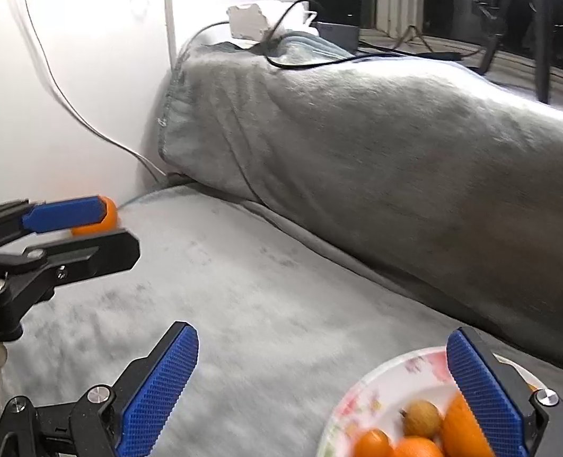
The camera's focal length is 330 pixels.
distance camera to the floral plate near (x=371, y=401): 0.188 m
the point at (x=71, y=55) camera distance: 0.325 m
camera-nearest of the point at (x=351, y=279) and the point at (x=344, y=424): The point at (x=344, y=424)
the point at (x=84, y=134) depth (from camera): 0.391 m
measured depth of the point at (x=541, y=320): 0.201 m
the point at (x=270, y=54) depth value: 0.327 m
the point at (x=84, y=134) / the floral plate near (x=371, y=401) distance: 0.469 m
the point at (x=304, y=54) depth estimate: 0.283 m
